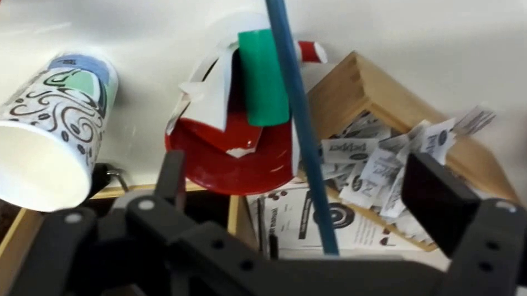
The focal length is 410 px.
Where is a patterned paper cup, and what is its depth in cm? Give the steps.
Position in the image: (27, 152)
Edge pixels: (14, 203), (53, 59)
Span in the image = sqrt((53 - 14)^2 + (203 - 59)^2) = 149 px
Actual span: about 11.4 cm
Depth = focal length * actual span / span in the image = 410 * 11.4 / 149 = 31.4 cm
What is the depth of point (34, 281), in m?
0.09
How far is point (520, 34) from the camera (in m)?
0.29
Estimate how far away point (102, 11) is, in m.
0.32
